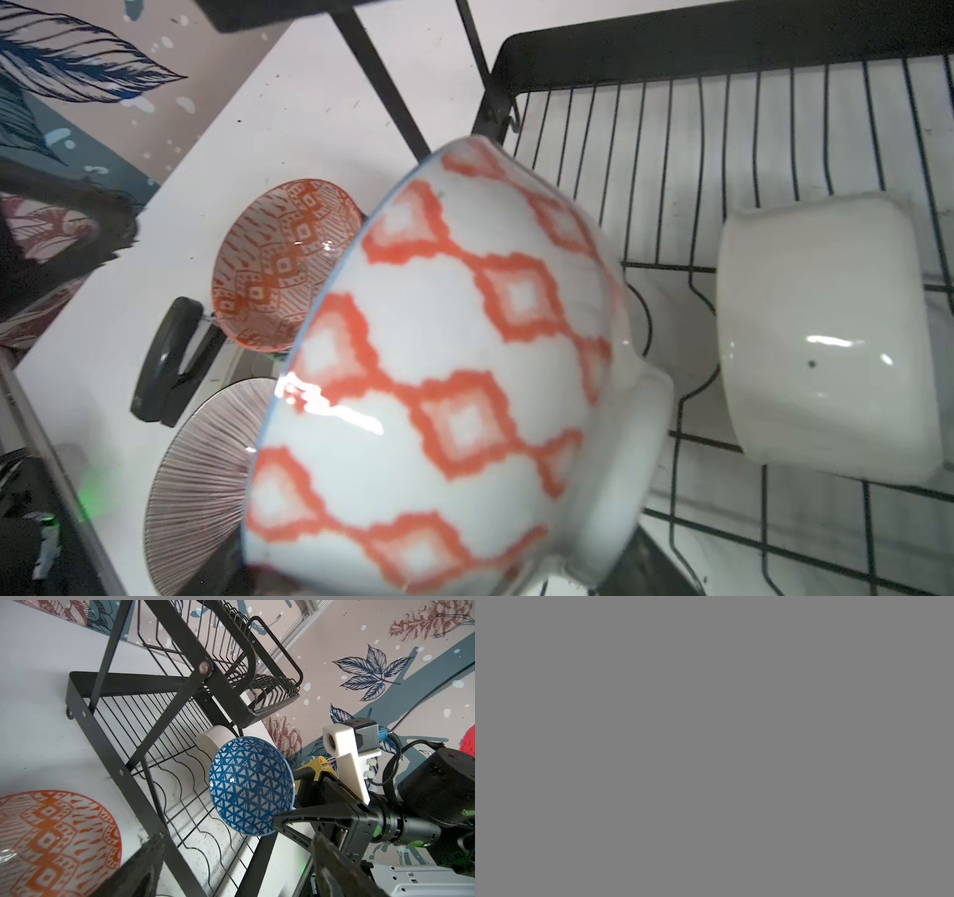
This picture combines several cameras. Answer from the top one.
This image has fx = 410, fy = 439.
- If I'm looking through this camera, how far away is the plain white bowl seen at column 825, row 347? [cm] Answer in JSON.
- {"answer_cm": 14.7}
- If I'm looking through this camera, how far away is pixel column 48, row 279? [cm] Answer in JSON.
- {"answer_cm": 14.7}
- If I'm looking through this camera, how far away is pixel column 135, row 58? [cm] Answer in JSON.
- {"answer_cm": 48.9}
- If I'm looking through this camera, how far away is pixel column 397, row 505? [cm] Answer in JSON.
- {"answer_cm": 6.0}
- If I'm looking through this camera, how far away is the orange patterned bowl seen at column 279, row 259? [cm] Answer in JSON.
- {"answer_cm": 30.8}
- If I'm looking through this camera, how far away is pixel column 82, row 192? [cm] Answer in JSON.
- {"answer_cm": 13.8}
